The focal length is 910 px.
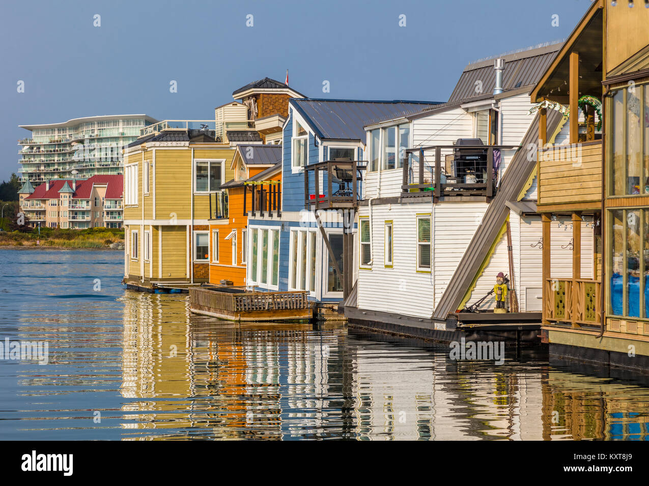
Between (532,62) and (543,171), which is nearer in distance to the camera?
(543,171)

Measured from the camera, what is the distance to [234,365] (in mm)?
23037

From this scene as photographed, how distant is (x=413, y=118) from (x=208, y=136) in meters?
26.4

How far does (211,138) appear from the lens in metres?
53.3

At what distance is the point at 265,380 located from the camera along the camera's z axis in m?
20.8

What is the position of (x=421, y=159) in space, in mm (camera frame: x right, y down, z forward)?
(2965, -2539, 27899)

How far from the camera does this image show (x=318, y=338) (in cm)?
2938

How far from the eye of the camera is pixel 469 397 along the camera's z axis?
18.1m

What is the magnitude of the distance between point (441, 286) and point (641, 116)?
8681 millimetres

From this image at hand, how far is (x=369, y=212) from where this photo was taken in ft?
104

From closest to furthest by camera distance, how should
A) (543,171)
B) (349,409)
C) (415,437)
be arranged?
1. (415,437)
2. (349,409)
3. (543,171)

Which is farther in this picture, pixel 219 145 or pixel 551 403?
pixel 219 145

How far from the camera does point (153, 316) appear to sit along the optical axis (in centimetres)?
3877

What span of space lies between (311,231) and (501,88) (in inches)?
393

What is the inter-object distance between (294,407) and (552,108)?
12004 mm

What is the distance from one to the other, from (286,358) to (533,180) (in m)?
8.62

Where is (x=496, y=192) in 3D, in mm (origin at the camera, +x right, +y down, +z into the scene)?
(5048, -1486, 26831)

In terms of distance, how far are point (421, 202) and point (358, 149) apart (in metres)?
8.40

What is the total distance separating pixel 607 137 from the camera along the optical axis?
21.2 m

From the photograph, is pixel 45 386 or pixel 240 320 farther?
pixel 240 320

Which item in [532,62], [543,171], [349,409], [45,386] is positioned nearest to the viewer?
[349,409]
